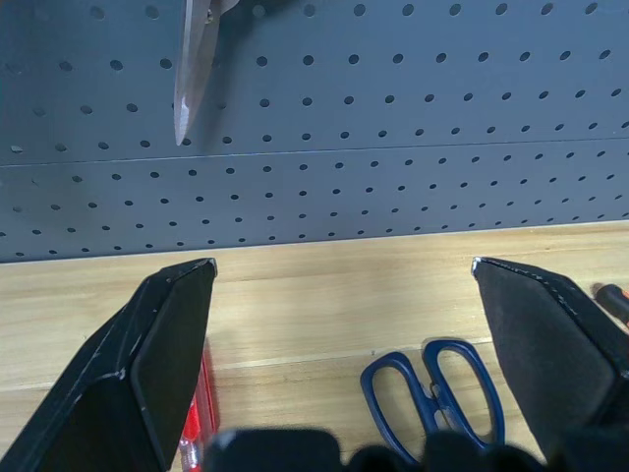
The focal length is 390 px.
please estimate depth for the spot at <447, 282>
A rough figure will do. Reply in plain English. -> Roughly 11 inches.
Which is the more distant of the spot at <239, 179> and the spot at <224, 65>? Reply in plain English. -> I'd go with the spot at <239, 179>.
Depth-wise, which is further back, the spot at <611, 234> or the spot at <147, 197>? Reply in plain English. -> The spot at <611, 234>.
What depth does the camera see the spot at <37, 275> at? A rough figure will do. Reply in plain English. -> Approximately 11 inches.
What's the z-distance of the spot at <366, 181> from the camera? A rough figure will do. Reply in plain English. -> The depth is 11 inches.
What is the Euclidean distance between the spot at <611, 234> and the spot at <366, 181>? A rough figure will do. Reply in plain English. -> Roughly 8 inches.
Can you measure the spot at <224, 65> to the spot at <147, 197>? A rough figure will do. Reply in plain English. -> That's roughly 4 inches.
